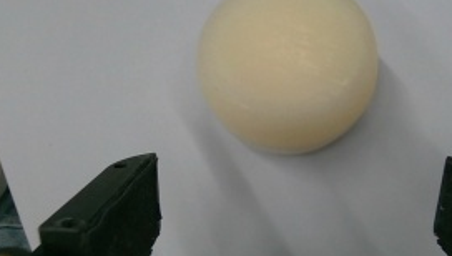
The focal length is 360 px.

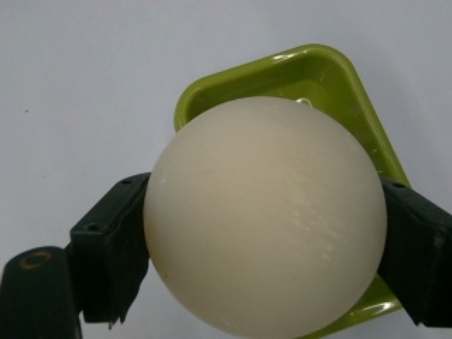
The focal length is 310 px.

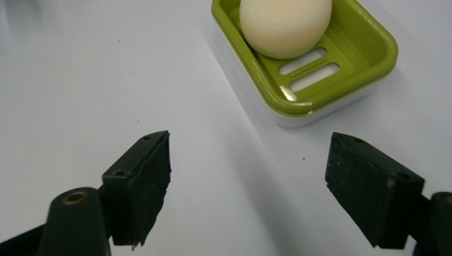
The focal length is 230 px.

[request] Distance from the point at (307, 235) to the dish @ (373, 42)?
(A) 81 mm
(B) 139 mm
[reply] B
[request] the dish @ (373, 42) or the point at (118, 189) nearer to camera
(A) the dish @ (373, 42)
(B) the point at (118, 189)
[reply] B
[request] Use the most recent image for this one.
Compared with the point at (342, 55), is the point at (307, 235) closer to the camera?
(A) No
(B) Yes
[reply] B
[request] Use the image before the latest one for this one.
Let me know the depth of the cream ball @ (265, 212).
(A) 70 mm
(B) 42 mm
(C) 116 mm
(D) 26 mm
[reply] A
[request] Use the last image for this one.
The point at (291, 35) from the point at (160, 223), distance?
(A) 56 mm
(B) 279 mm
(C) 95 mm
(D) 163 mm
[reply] D
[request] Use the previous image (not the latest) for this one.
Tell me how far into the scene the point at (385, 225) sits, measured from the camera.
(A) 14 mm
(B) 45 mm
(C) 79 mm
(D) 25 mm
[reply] C
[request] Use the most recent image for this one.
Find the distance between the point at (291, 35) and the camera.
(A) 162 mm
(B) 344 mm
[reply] A
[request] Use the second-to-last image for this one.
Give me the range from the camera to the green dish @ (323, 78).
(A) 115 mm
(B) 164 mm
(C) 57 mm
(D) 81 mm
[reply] B
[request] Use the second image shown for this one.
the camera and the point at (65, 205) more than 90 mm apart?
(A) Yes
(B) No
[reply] A
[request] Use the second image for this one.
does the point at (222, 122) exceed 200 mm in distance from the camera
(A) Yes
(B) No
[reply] B
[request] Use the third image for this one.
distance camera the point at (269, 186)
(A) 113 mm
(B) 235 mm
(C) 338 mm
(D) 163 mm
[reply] D
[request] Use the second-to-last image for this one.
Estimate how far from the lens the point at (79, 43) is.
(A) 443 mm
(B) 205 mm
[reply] B
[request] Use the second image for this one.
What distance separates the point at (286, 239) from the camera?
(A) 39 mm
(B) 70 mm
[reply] B
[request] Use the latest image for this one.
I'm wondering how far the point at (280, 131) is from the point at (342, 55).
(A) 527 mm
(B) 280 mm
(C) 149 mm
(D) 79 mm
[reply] D
